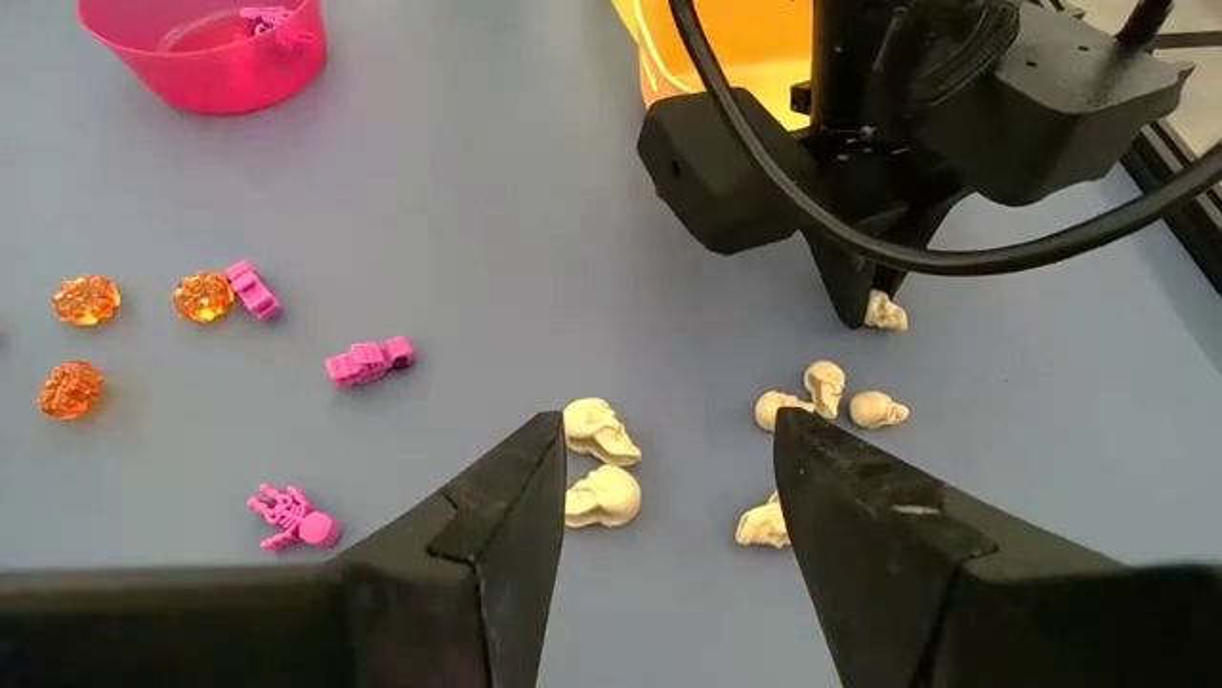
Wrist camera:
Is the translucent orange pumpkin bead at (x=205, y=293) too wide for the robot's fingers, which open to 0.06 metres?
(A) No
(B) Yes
(A)

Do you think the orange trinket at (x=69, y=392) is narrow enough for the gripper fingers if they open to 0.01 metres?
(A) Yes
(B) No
(B)

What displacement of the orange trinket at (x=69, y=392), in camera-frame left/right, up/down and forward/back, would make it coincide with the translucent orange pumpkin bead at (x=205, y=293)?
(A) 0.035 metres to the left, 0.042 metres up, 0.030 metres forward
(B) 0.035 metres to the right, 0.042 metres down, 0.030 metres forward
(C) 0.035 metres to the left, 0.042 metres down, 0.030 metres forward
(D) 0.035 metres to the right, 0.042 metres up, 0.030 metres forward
(D)

